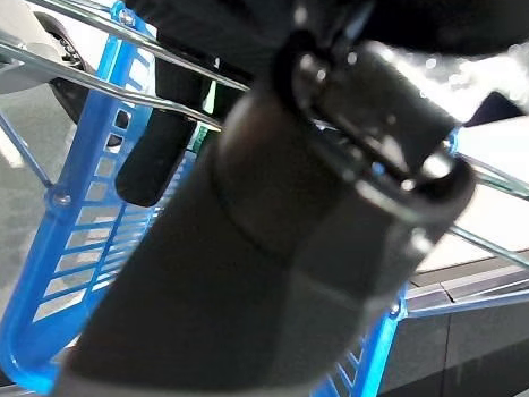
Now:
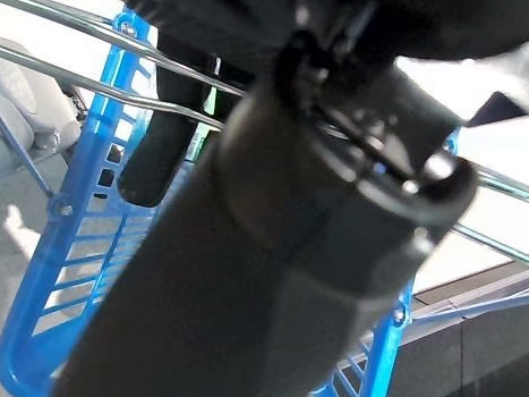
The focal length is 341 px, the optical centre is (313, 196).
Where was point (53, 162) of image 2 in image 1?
[50, 107]
